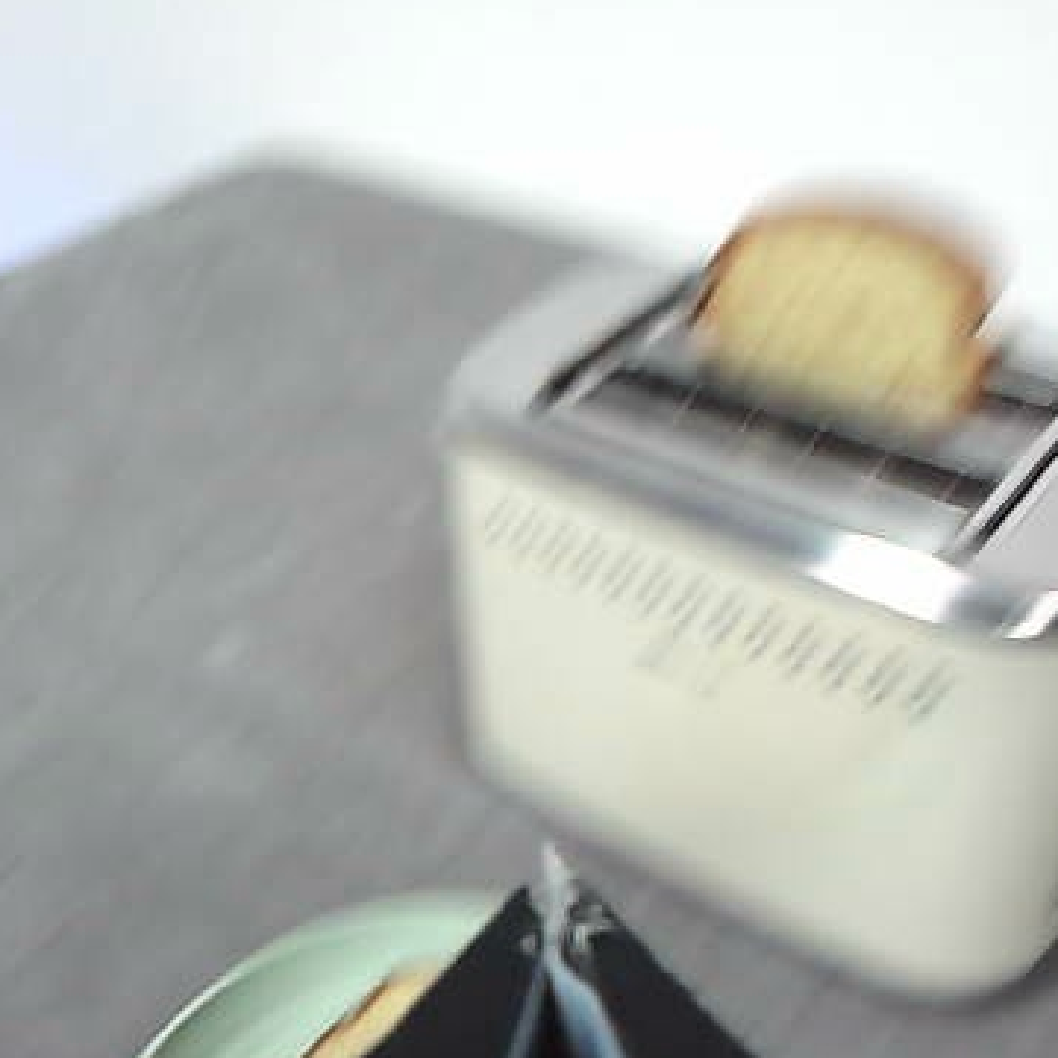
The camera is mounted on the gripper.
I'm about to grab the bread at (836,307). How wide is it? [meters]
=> About 0.065 meters across.
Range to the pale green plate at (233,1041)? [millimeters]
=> Roughly 461 millimeters.
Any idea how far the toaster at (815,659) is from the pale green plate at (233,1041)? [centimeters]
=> Somewhere around 24.0 centimeters.
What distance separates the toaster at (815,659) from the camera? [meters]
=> 0.398 meters from the camera.
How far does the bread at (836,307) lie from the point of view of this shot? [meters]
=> 0.449 meters or so.
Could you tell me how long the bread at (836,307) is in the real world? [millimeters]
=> Somewhere around 97 millimeters.
